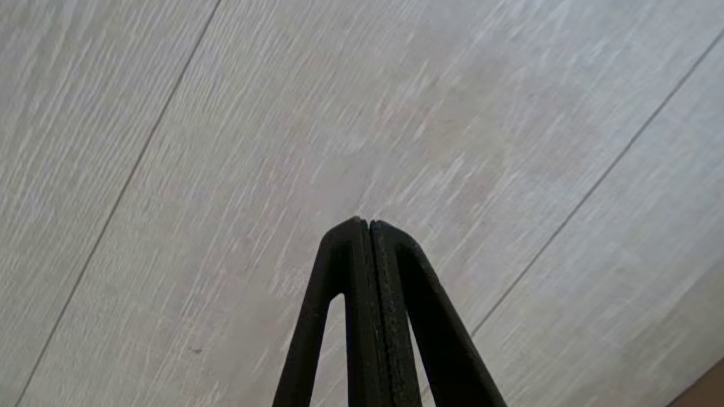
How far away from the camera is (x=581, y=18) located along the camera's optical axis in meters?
0.309

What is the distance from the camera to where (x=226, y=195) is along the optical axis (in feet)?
1.050

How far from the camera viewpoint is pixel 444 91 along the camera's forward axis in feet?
1.031

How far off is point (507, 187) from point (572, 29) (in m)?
0.078

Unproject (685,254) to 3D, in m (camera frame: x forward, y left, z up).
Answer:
(0.366, -0.175, -0.029)

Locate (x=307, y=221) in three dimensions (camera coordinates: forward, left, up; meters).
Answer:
(0.331, 0.029, -0.010)

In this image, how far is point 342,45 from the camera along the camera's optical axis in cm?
29.9

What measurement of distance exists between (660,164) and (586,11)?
9.0 cm

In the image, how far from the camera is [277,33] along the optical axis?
29.4 cm

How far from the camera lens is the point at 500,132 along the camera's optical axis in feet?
1.067

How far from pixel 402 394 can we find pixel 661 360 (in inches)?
14.22

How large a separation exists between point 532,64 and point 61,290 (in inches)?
10.26

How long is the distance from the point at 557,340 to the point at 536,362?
1.8cm

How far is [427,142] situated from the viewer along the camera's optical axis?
0.323 metres

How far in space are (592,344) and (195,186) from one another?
0.244 metres

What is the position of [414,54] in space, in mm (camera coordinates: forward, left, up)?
(305, -23, 67)

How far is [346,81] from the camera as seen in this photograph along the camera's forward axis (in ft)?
1.003

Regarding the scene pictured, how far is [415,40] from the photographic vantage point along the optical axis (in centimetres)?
30.3
